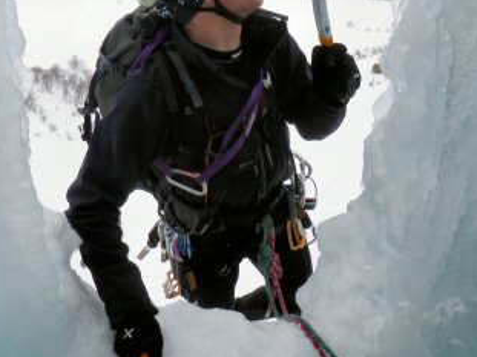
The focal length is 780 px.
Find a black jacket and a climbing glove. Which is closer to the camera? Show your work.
Black jacket: at (192, 149), depth ≈ 175.0 cm
Climbing glove: at (138, 342), depth ≈ 142.6 cm
Compare the depths: 142.6 < 175.0
Closer: climbing glove
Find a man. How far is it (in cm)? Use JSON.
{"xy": [200, 127], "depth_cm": 173.6}
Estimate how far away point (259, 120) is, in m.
1.84
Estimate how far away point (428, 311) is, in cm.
138.5
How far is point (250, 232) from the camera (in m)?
2.08
